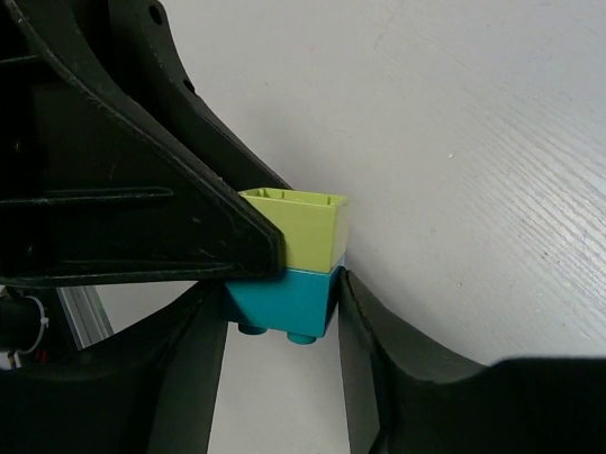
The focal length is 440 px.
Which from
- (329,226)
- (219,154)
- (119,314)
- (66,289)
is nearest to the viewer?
(329,226)

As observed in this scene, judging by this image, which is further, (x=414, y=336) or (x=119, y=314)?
(x=119, y=314)

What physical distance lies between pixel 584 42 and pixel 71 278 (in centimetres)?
31.7

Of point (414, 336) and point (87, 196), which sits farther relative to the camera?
point (87, 196)

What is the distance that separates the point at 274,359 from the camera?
0.352 m

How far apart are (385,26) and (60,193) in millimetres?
309

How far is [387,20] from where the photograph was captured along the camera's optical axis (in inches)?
14.12

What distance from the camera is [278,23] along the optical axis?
1.392 ft

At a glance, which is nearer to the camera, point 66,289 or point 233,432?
point 233,432

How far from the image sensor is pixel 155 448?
6.8 centimetres

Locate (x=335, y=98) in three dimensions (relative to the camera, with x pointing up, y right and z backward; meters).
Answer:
(0.108, 0.027, -0.371)

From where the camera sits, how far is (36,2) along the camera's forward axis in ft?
0.391

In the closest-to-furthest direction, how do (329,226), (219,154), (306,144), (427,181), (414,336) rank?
1. (414,336)
2. (329,226)
3. (219,154)
4. (427,181)
5. (306,144)

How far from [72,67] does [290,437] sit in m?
0.299

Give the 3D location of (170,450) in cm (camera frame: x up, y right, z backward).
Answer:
(-3.9, -2.3, -7.7)

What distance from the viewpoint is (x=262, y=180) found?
0.160 metres

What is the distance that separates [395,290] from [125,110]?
9.23 inches

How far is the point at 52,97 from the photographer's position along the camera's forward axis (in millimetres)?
127

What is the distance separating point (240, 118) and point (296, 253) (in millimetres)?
328

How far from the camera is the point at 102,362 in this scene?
73 millimetres

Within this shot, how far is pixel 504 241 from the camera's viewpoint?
0.917 ft

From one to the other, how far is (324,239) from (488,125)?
0.746 ft

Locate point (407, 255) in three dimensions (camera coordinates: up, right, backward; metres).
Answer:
(-0.020, 0.074, -0.311)
